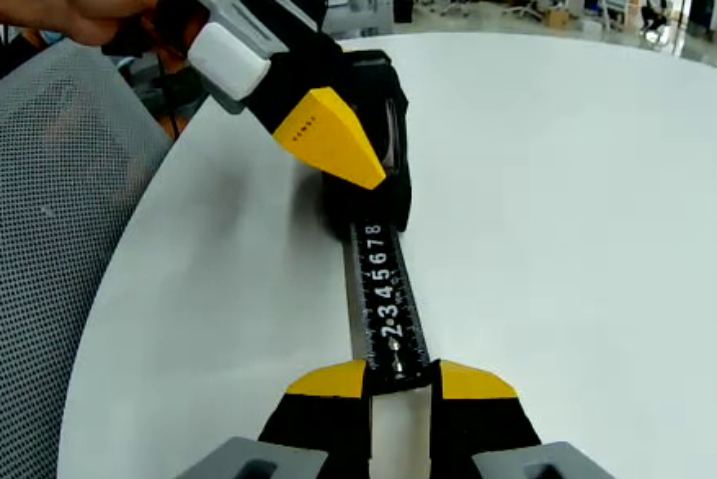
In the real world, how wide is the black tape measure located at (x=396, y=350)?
2.2 centimeters
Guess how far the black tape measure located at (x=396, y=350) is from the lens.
11.6 centimeters
